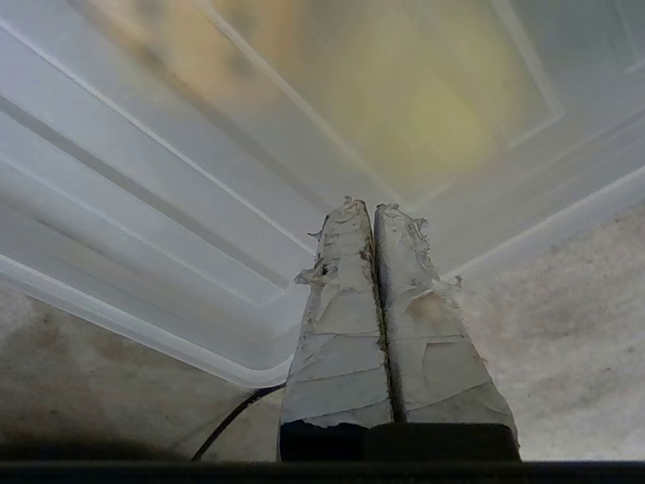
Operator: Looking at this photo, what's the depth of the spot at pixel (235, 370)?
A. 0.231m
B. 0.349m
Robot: B
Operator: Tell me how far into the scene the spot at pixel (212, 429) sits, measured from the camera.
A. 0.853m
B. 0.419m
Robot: B
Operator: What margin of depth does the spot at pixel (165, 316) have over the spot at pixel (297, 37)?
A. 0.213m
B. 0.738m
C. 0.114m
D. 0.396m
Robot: C
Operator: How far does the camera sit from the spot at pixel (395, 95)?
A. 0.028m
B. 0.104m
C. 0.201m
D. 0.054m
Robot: C
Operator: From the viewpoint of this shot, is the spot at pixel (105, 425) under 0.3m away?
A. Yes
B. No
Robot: B
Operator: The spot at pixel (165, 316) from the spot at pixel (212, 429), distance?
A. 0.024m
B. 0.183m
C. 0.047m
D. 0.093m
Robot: B
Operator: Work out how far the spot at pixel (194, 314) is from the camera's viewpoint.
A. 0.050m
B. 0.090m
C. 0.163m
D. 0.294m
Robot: D
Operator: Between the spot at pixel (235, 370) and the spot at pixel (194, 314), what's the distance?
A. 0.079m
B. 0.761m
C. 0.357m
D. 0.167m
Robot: A
